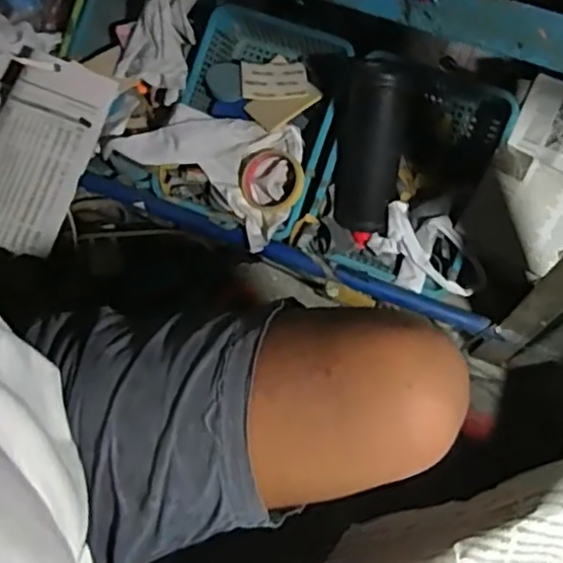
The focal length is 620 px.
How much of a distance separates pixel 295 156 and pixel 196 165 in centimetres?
14.7

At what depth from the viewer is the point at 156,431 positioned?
1.587ft

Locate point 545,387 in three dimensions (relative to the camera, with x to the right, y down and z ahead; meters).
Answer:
(0.481, 0.183, 1.155)

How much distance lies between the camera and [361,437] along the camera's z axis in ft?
1.421

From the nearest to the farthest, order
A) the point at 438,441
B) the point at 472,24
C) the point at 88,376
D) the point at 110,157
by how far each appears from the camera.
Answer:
the point at 472,24 → the point at 438,441 → the point at 88,376 → the point at 110,157

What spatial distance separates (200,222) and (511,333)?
45.3 cm

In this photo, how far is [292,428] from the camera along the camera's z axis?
0.442 meters

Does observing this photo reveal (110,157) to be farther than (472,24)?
Yes

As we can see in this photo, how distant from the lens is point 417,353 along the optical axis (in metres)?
0.430

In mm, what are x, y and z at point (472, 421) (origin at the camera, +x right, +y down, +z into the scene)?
(287, 198, 969)

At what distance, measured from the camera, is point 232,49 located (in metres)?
0.965

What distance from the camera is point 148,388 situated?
48.9 cm

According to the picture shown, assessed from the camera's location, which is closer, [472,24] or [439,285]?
[472,24]

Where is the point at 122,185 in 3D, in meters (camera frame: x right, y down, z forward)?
(-0.234, -0.149, 0.929)

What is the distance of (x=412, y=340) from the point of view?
434 mm

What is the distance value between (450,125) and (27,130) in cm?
61.3

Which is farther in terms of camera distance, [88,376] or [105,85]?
[105,85]

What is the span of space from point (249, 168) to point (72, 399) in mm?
478

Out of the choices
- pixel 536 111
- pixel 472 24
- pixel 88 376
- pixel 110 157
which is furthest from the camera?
pixel 110 157

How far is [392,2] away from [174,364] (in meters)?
0.303

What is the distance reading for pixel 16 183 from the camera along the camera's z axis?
0.904 metres

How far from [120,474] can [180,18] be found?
67.2 centimetres

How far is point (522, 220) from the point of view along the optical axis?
819 mm
